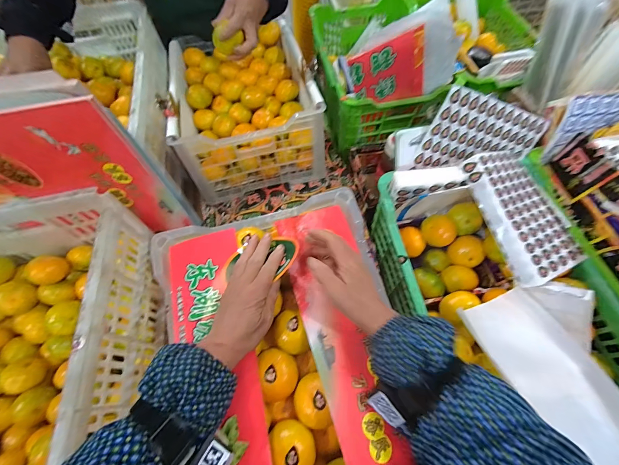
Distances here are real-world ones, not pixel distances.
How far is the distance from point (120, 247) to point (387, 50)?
2.111ft

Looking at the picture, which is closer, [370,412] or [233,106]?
[370,412]

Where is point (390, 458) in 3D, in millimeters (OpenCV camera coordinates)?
(97, 269, 322)

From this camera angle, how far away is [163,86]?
741 millimetres

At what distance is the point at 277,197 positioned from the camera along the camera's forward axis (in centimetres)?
75.9

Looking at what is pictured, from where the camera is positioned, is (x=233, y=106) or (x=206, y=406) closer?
(x=206, y=406)

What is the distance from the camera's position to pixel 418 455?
0.943 feet

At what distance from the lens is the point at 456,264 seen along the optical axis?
0.540 meters

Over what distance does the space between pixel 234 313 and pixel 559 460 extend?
35.4 cm

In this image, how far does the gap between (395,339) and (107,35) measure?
1184mm

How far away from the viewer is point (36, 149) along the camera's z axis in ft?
1.394

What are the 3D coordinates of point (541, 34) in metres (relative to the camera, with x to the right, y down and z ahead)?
(0.461, -0.392, 0.537)

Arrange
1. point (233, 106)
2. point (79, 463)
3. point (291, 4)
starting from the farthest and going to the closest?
point (291, 4) > point (233, 106) > point (79, 463)

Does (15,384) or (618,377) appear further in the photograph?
(15,384)

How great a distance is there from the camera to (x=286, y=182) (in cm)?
78.0

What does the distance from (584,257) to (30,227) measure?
100.6 cm

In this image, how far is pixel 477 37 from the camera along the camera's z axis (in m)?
0.880

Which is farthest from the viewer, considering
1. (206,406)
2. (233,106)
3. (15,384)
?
(233,106)

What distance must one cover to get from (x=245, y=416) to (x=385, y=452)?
0.178m

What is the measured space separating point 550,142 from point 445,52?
11.53 inches

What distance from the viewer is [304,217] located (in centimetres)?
45.6

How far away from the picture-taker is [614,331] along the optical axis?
431mm

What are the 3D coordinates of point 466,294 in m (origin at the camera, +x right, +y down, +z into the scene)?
(0.274, 0.108, 0.470)
